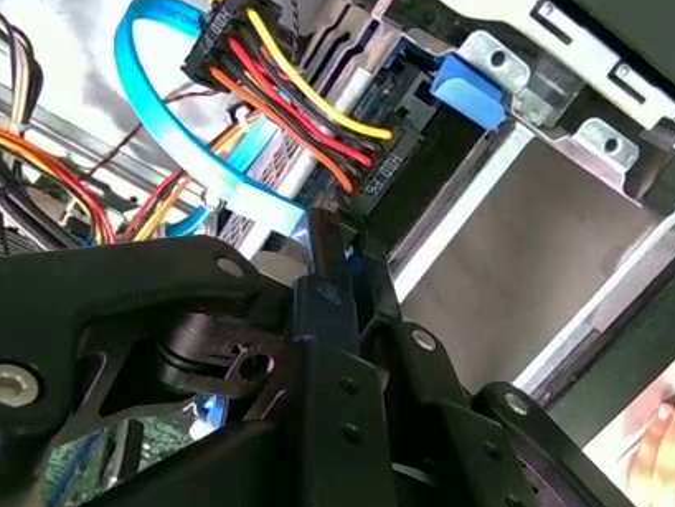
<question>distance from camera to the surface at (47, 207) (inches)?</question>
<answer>11 in.</answer>
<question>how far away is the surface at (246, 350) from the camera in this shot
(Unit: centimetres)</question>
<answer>11 cm.</answer>
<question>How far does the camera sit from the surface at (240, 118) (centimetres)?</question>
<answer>24 cm.</answer>
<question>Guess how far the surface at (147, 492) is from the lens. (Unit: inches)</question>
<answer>3 in.</answer>
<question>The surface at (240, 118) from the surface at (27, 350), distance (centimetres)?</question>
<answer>18 cm.</answer>
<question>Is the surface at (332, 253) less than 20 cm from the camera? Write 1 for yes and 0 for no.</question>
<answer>1</answer>
